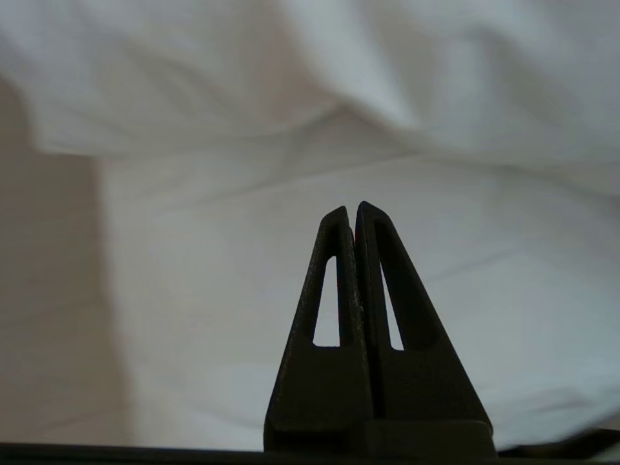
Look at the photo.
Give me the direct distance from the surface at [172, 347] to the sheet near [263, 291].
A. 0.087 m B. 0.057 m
B. 0.057 m
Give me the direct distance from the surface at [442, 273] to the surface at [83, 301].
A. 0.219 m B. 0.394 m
A. 0.219 m
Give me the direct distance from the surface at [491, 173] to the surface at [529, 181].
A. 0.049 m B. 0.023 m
B. 0.023 m
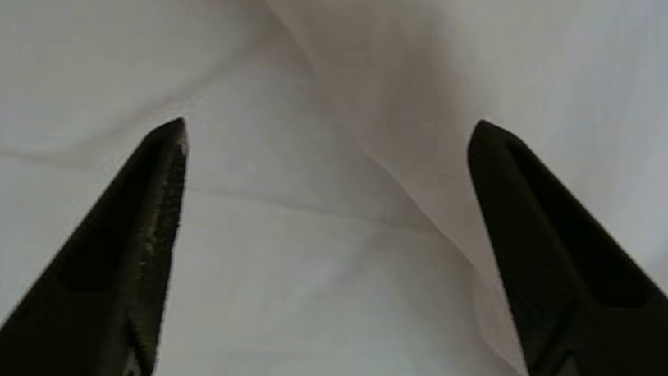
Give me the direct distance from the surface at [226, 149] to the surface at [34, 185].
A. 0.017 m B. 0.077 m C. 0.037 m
B. 0.077 m
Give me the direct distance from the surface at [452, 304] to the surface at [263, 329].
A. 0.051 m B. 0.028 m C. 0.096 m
C. 0.096 m
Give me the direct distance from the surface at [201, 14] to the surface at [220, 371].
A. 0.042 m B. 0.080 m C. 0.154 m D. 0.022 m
C. 0.154 m
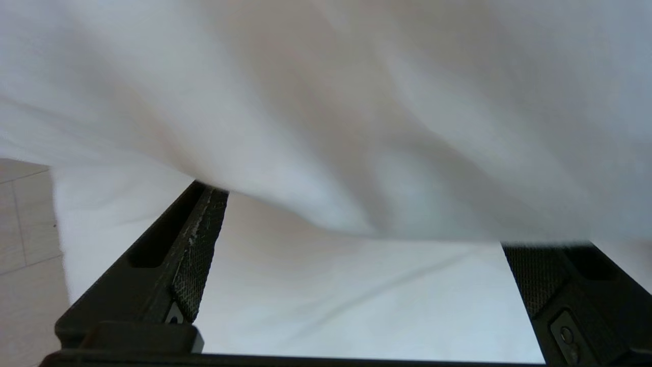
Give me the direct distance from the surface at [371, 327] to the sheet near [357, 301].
0.016 m
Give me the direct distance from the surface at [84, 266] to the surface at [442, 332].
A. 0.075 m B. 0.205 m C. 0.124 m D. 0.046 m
B. 0.205 m
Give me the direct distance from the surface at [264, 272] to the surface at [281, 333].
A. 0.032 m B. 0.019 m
A. 0.032 m
